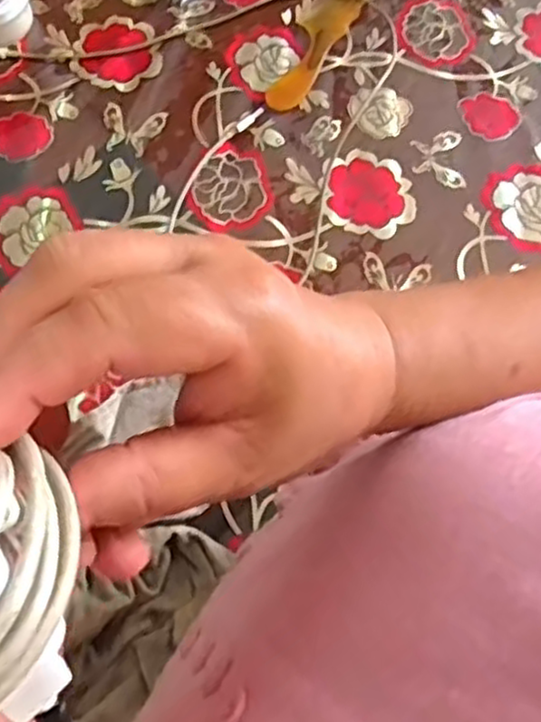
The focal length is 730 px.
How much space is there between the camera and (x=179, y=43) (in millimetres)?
618

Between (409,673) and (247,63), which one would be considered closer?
(409,673)

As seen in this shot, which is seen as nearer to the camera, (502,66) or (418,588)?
(418,588)

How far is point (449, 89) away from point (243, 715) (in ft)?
1.749

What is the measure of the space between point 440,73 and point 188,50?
22.8 cm

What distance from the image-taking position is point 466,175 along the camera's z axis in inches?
23.31

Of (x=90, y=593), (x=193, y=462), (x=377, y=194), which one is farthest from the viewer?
(x=377, y=194)

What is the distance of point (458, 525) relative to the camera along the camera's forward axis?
0.705 ft

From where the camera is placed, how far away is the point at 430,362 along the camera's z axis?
0.790ft

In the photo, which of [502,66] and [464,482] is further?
[502,66]

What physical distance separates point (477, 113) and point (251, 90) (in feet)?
0.654

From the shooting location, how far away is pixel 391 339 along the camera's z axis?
23.9 cm

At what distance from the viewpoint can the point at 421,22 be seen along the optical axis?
24.61 inches

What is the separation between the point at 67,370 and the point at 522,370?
159 millimetres

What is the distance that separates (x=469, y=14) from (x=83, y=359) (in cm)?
60.5

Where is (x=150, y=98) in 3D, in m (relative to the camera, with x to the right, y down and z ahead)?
(-0.105, -0.228, 0.605)

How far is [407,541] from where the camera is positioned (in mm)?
223

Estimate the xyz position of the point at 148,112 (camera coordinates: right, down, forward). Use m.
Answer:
(-0.106, -0.214, 0.602)

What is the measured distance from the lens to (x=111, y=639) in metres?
0.513

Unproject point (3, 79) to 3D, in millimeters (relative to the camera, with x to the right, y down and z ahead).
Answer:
(-234, -245, 606)

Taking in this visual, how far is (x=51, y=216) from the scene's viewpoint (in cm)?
58.2

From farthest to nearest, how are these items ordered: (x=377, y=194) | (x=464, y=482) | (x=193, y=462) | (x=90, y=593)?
(x=377, y=194) > (x=90, y=593) > (x=464, y=482) > (x=193, y=462)

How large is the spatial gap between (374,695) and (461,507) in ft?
0.170
